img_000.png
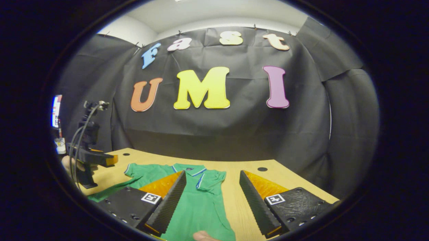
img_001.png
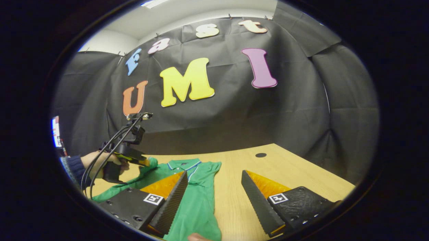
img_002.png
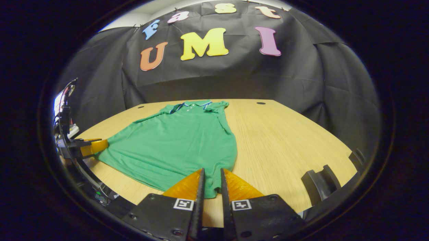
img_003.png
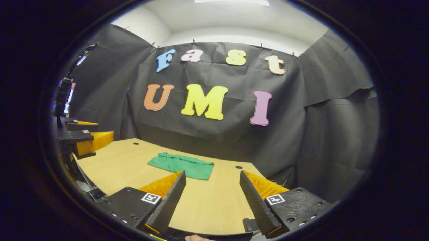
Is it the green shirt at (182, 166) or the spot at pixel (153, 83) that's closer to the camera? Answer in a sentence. The green shirt at (182, 166) is in front.
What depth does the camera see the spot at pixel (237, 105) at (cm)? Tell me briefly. Around 85.1 centimetres.
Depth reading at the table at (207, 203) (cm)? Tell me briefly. 30.1 centimetres.
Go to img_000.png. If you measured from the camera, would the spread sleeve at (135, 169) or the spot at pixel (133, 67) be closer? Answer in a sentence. The spread sleeve at (135, 169) is in front.
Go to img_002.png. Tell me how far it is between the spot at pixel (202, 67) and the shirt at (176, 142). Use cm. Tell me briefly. About 63.0 centimetres.
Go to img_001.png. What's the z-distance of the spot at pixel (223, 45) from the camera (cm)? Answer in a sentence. I'd say 60.4 centimetres.
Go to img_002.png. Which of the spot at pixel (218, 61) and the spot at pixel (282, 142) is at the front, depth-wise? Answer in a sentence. The closer one is the spot at pixel (282, 142).
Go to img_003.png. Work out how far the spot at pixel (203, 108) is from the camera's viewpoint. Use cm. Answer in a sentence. I'd say 88.5 centimetres.
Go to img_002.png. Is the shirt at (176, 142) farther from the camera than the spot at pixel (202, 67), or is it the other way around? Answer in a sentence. The spot at pixel (202, 67) is deeper.
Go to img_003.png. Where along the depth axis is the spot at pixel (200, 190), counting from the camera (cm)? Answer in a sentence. It's roughly 39.0 centimetres from the lens.
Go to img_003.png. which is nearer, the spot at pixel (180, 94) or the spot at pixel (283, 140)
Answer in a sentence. The spot at pixel (283, 140) is nearer the lens.
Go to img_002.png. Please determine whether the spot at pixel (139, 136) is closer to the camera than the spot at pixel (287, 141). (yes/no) no
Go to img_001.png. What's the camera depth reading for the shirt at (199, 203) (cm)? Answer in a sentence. It's roughly 20.3 centimetres from the lens.
